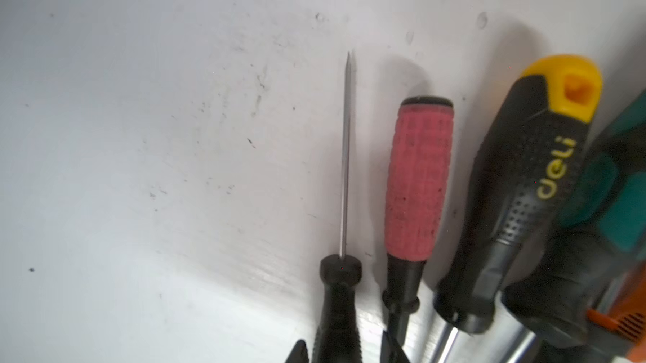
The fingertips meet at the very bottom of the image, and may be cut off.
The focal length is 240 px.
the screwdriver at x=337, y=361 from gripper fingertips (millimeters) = 7
